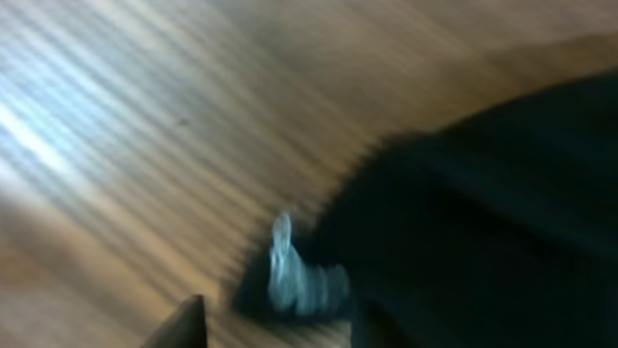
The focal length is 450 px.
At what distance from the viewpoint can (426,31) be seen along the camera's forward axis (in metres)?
0.160

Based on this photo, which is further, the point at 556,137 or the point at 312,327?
the point at 312,327

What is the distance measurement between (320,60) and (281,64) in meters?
0.015

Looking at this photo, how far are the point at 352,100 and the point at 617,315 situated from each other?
12.3 centimetres

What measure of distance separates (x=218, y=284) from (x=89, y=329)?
2.85 inches

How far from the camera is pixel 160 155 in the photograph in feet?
0.610

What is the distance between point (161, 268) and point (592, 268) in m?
0.170

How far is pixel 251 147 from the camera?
0.180 meters

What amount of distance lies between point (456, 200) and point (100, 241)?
0.502 feet

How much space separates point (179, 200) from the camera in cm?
19.0

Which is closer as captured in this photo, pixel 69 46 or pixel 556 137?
pixel 556 137

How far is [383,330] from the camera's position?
76 millimetres

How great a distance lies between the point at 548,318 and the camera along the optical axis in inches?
6.77

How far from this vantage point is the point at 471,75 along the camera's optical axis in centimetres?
16.2

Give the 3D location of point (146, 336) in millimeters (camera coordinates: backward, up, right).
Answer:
(-210, -76, -76)

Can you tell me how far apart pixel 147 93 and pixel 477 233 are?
13.9cm

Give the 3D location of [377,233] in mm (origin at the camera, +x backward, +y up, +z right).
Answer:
(-175, -23, 26)

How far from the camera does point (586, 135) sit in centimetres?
15.2

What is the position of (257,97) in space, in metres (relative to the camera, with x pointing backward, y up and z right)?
(-0.174, 0.030, -0.020)

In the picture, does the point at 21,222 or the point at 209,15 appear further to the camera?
the point at 21,222

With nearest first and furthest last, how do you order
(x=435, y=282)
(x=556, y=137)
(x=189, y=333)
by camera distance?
(x=189, y=333) < (x=556, y=137) < (x=435, y=282)

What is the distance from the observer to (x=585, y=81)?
0.155 m

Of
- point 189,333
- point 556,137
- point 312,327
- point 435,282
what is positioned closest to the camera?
point 189,333
